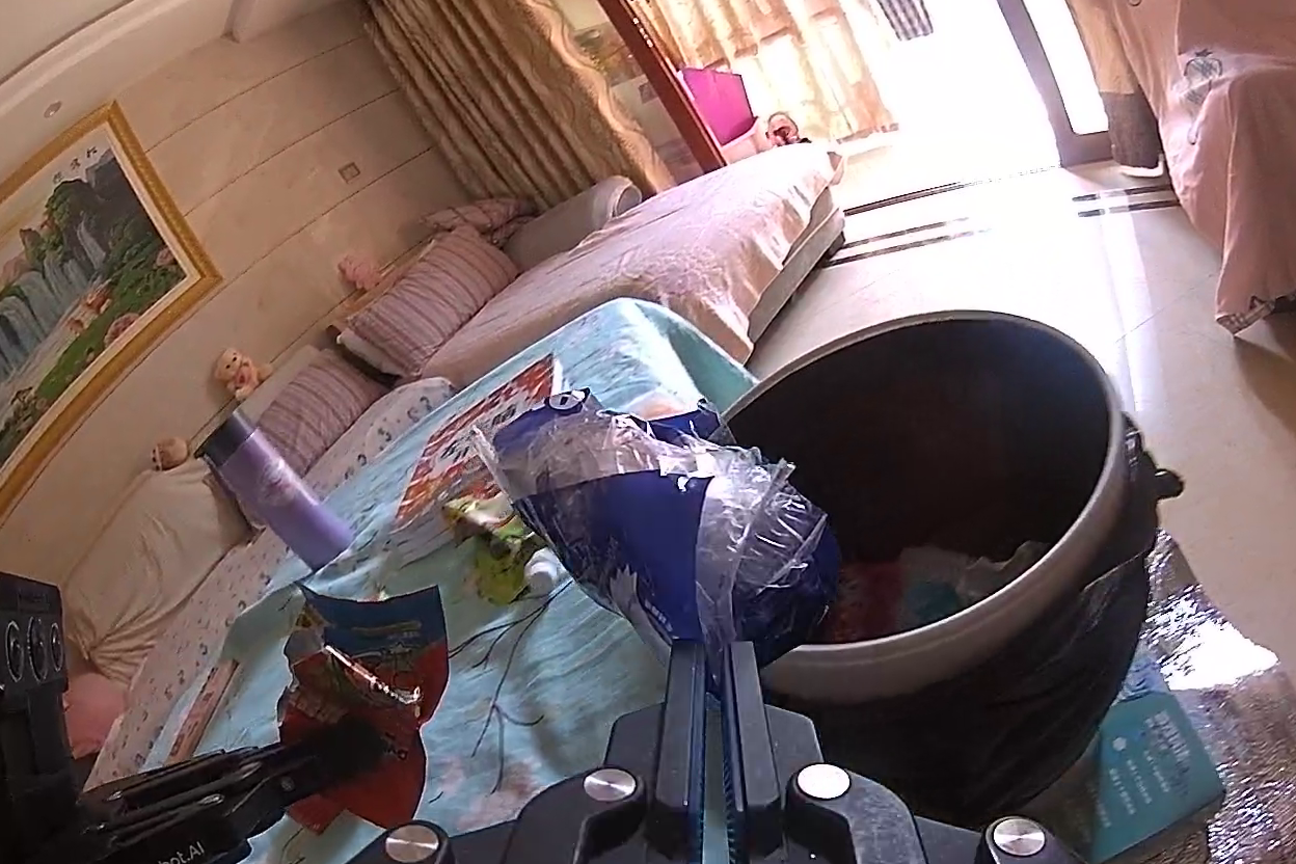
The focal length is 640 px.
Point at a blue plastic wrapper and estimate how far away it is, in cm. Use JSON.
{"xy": [680, 532], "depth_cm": 12.9}
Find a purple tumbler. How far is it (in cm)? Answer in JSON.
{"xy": [253, 470], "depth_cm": 52.7}
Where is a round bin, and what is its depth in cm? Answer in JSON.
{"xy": [969, 433], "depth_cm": 31.4}
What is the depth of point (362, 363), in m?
2.20
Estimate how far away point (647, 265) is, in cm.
138.6
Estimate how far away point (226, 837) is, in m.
0.12
